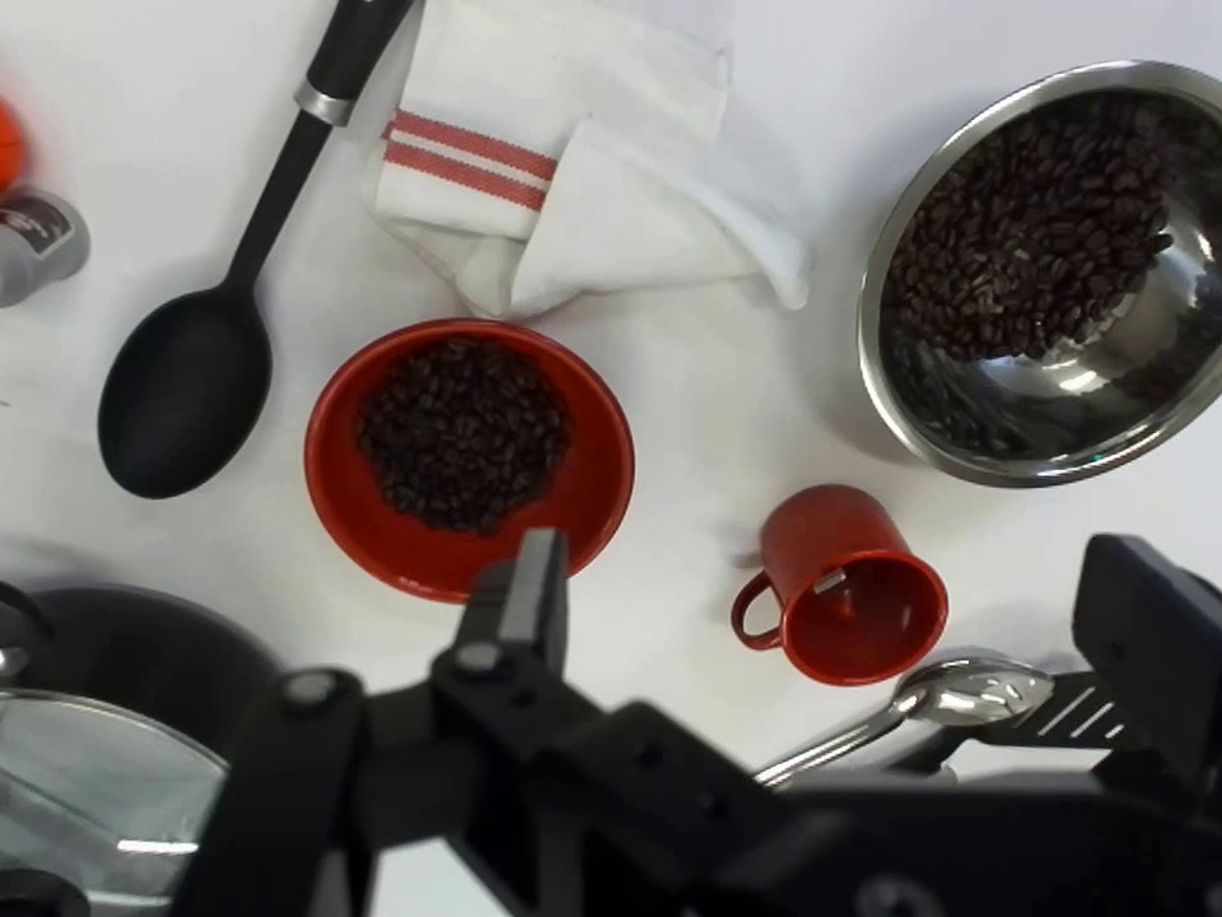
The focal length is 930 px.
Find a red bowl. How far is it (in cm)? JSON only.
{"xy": [424, 558], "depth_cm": 50.3}
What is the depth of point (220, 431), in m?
0.477
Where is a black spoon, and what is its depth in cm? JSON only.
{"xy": [187, 383], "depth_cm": 46.1}
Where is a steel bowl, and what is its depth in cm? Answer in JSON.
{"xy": [1018, 422], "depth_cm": 50.7}
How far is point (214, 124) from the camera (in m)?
0.435
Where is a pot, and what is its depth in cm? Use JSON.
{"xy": [28, 768], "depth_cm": 52.4}
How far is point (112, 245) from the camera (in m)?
0.458
